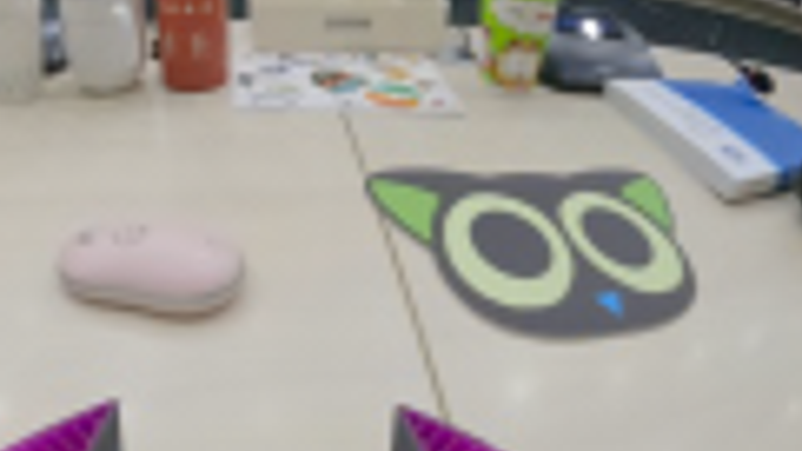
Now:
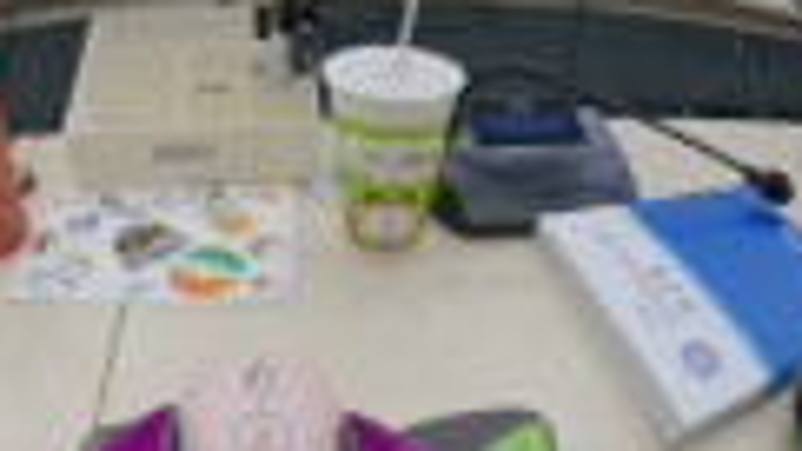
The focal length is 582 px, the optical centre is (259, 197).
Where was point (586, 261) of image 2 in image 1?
[648, 101]
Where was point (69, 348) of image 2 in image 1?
[313, 136]
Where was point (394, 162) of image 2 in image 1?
[531, 18]
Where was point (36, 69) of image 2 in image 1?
hidden
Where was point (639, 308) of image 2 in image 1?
[688, 125]
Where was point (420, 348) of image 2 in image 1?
[560, 139]
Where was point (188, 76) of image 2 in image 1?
out of view
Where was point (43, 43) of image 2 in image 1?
out of view
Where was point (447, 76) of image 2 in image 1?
out of view
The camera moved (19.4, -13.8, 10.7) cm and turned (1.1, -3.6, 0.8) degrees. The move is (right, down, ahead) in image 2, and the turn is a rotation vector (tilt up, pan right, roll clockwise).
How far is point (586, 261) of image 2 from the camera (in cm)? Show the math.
Same point in image 1: (648, 101)
Lens distortion: too large to triangulate
Depth by eye ≈ 35.7 cm
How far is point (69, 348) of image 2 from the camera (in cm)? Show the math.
Same point in image 1: (313, 136)
Lens distortion: too large to triangulate
Depth by eye ≈ 35.3 cm
